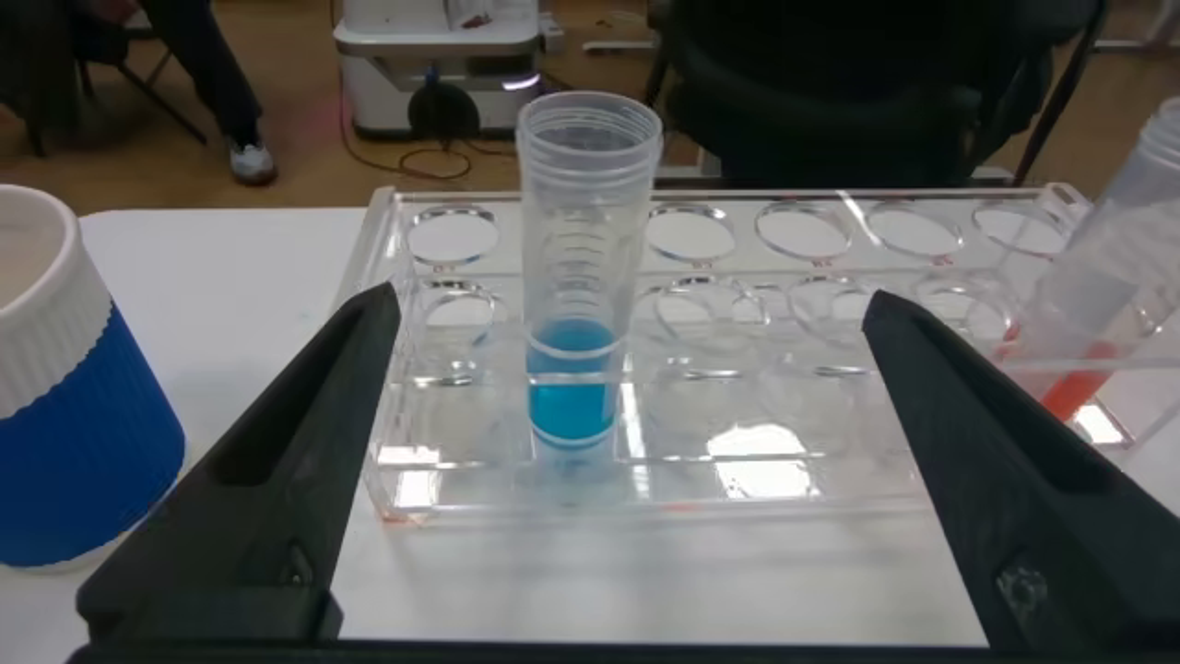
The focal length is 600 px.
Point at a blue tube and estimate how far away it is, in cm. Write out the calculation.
Position in the image: (581, 277)
Edges: (522, 275), (635, 275)
Span in pixels = 635 − 522 = 113 px
Physical span ≈ 2.6 cm
Distance from the camera = focal length × physical span / span in pixels = 600 × 2.6 / 113 = 13.8 cm
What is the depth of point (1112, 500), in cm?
7.7
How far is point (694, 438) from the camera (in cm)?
20.8
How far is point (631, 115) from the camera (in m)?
0.126
